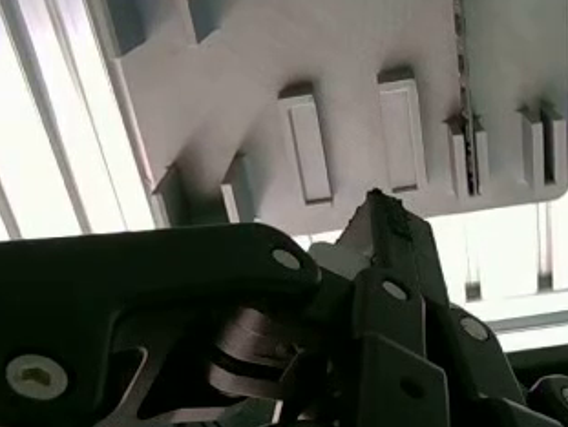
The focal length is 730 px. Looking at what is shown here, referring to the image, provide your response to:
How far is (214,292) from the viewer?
10.3 cm

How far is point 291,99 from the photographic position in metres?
0.34

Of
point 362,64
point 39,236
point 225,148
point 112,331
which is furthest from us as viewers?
point 39,236

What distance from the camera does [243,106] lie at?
355 millimetres

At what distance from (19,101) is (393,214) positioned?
0.26 meters

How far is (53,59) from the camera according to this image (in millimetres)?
362

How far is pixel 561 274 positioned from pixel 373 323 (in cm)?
30.7

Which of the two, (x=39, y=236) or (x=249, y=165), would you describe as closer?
(x=249, y=165)

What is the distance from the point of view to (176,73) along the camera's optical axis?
35.2cm

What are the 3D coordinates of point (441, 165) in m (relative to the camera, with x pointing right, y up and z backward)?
(0.077, 0.023, -0.354)

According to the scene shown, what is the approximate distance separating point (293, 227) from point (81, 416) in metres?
0.30

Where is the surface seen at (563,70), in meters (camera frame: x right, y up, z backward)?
(0.130, 0.066, -0.335)

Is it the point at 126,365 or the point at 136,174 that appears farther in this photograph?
the point at 136,174

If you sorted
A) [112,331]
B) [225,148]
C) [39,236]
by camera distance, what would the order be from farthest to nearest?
[39,236] > [225,148] > [112,331]

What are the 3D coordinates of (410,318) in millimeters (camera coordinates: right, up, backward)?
(21, -17, -118)

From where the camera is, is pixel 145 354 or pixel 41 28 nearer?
pixel 145 354

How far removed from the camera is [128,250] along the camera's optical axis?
10.1 cm

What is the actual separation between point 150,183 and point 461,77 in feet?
0.53

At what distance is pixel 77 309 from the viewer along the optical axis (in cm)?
8.7

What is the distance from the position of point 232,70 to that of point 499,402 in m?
0.27

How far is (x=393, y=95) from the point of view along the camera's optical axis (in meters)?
0.34

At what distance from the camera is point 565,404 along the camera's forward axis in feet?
0.37

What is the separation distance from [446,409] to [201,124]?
28.3cm
